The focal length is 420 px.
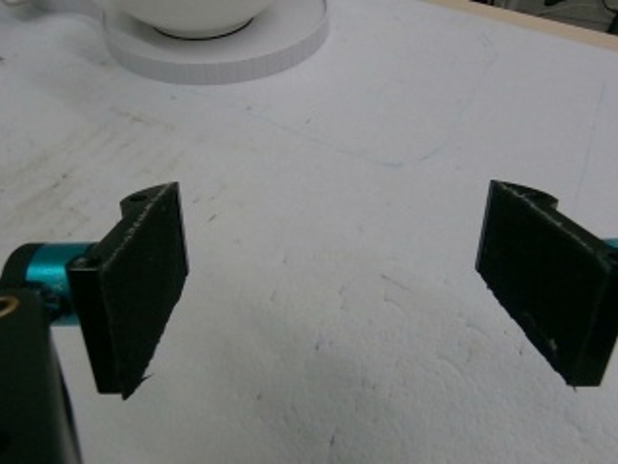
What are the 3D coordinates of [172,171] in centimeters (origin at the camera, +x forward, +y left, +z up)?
(21.2, 7.0, 3.1)

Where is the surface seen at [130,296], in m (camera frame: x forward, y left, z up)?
(0.082, 0.035, -0.013)

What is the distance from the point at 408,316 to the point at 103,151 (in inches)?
6.95

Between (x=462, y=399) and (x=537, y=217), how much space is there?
0.081 m

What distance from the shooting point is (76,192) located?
202mm

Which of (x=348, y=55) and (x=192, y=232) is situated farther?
(x=348, y=55)

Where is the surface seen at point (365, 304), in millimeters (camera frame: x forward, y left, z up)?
(169, -23, -29)

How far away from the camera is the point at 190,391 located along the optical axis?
0.146 metres

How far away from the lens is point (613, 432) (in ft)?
0.458

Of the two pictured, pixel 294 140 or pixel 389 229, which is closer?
pixel 389 229

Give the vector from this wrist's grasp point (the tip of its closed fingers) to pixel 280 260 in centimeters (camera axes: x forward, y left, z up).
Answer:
(6.9, 1.8, -0.4)

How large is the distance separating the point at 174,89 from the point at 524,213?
227 mm

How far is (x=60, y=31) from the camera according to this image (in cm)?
30.8

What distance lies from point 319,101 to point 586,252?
202 millimetres

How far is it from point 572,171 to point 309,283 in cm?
15.8

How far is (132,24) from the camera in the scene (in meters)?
0.284

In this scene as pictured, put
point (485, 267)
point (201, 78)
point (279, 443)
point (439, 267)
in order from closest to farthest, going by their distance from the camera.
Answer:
point (485, 267), point (279, 443), point (439, 267), point (201, 78)

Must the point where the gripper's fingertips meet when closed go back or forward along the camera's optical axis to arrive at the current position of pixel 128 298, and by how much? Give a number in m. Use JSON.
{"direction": "back", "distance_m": 0.032}

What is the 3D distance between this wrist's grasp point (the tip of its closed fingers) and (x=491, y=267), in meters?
0.042

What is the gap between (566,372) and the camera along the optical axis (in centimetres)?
8.5

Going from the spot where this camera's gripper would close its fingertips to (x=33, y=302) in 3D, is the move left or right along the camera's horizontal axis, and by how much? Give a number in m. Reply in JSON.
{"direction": "left", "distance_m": 0.052}

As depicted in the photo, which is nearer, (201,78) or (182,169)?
(182,169)

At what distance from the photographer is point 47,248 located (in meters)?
0.085

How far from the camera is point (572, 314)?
8.3cm

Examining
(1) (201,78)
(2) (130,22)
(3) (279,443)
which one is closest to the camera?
(3) (279,443)

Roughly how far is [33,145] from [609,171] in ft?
1.022

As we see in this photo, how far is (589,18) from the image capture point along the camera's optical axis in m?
1.651
